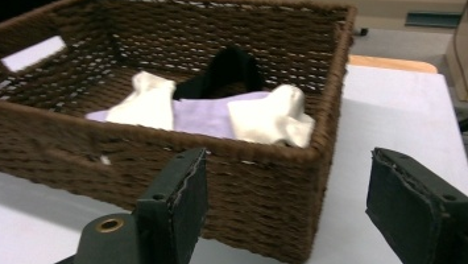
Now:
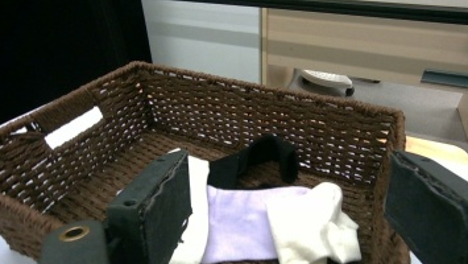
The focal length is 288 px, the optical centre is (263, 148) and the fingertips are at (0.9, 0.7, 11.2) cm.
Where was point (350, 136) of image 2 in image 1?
[309, 41]
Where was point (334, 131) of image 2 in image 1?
[293, 38]
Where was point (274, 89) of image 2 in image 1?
out of view
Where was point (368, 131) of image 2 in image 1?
[325, 32]
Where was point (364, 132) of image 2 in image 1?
[322, 34]
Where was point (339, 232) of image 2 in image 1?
[297, 125]
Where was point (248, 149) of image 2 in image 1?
[211, 64]
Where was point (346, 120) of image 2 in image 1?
[303, 24]
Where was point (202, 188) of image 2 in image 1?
[167, 102]
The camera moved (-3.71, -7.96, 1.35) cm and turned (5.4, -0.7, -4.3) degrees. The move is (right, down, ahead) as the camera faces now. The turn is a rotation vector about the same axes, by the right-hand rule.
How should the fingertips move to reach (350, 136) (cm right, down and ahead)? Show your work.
Same point in image 1: (309, 41)
Lens distortion: small
Corrected for the turn = (309, 41) rotated by (-5.4, 0.7, 4.3) degrees = (318, 74)
Disparity in y = 74 - 136 = -62 px
Pixels from centre = 74 - 148 = -74 px
Depth = (focal length · move down - pixels from centre · move ahead) / disparity = (288 · (-7.96) - (-74) · 1.35) / (-62) = (-2292.48 - (-99.9)) / (-62) = -2192.58 / (-62) = 35.4 cm
Right of the camera = (x - centre x) · depth / focal length = (350 - 263) · 35.4 / 288 = 10.7 cm
Down from the camera = (y - centre y) · depth / focal length = (136 - 148) · 35.4 / 288 = -1.5 cm
From the fingertips = (right, down, depth) - fingertips = (10.7, -1.5, 35.4) - (0.9, 0.7, 11.2) = (9.8, -2.2, 24.2) cm
If I closed now, would that point be between the fingertips? no
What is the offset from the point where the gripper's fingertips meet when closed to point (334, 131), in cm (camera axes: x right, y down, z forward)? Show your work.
Same point in image 1: (293, 38)
Lens distortion: small
Corrected for the turn = (293, 38) rotated by (-5.4, 0.7, 4.3) degrees = (303, 71)
Disparity in y = 71 - 131 = -60 px
Pixels from centre = 71 - 148 = -77 px
Depth = (focal length · move down - pixels from centre · move ahead) / disparity = (288 · (-7.96) - (-77) · 1.35) / (-60) = (-2292.48 - (-103.95)) / (-60) = -2188.53 / (-60) = 36.5 cm
Right of the camera = (x - centre x) · depth / focal length = (334 - 263) · 36.5 / 288 = 9.0 cm
Down from the camera = (y - centre y) · depth / focal length = (131 - 148) · 36.5 / 288 = -2.2 cm
From the fingertips = (right, down, depth) - fingertips = (9.0, -2.2, 36.5) - (0.9, 0.7, 11.2) = (8.1, -2.9, 25.3) cm
If I closed now, would that point be between the fingertips? no
